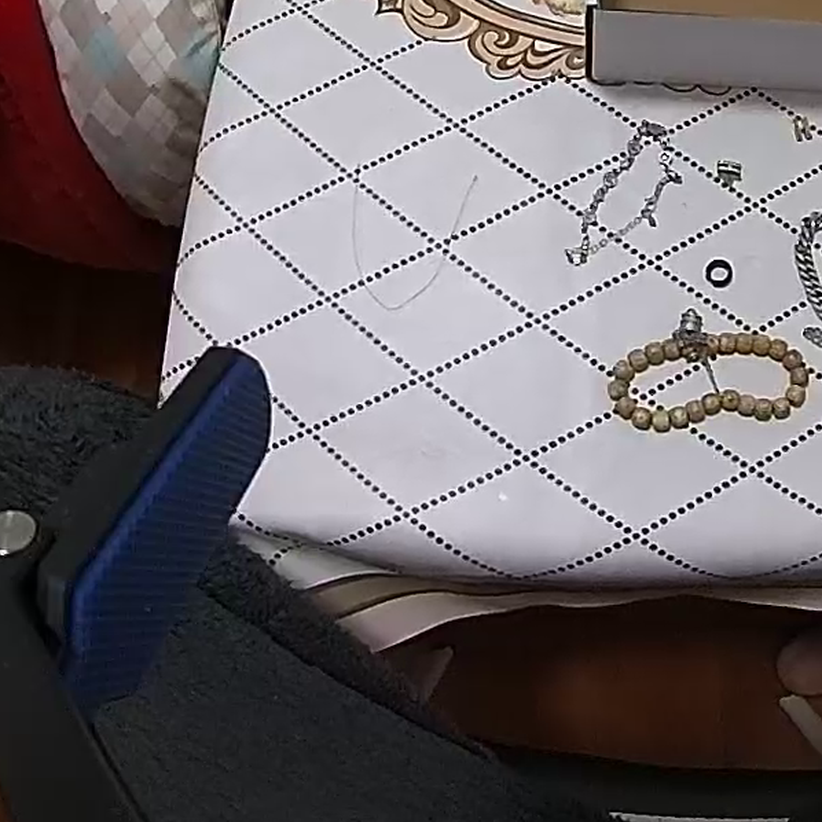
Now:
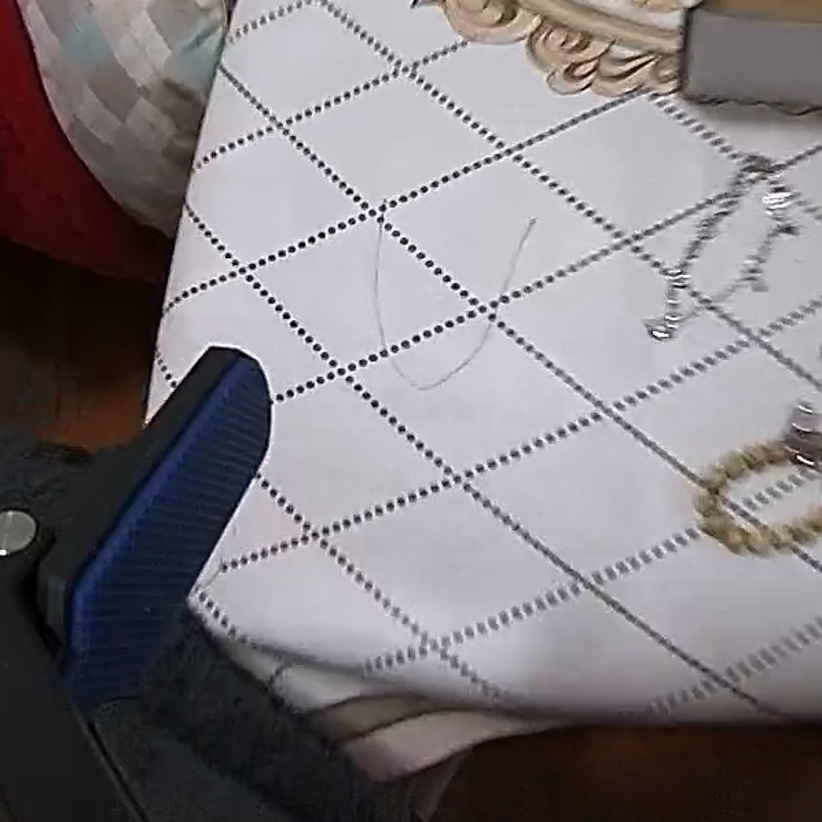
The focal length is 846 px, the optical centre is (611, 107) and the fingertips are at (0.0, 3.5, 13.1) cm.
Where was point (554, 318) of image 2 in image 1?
[493, 250]
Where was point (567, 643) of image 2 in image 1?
[512, 507]
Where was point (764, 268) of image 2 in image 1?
[656, 209]
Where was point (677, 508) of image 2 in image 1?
[595, 395]
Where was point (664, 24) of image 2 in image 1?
[575, 23]
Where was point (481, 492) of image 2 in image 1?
[441, 388]
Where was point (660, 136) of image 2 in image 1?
[574, 111]
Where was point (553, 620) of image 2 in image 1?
[500, 488]
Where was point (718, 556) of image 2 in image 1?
[628, 432]
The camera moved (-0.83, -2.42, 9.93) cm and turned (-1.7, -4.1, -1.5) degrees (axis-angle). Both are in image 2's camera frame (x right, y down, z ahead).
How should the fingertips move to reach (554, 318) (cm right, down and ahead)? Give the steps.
In image 1: (493, 250)
Lens distortion: small
Without the rotation = (493, 250) rotated by (1.7, 4.1, 1.5) degrees = (551, 221)
Parallax in y = 221 - 318 = -97 px
Pixels from centre = 221 - 107 = 114 px
Depth = (focal length * move down - pixels from centre * move ahead) / parallax = (846 * (-2.42) - 114 * 9.93) / (-97) = (-2047.32 - 1132.02) / (-97) = -3179.34 / (-97) = 32.8 cm
Right of the camera ≈ -2.3 cm
Down from the camera ≈ 8.4 cm
From the fingertips = (right, down, depth) - fingertips = (-2.3, 8.4, 32.8) - (0.0, 3.5, 13.1) = (-2.3, 4.9, 19.7) cm
Is that point where the fingertips would close? no
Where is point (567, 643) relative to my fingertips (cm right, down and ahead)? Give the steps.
In image 1: (512, 507)
Lens distortion: too large to triangulate
Depth by eye ≈ 26.7 cm
Right of the camera ≈ -1.7 cm
Down from the camera ≈ 19.9 cm
From the fingertips = (right, down, depth) - fingertips = (-1.7, 19.9, 26.7) - (0.0, 3.5, 13.1) = (-1.7, 16.4, 13.6) cm
Is that point where the fingertips would close? no
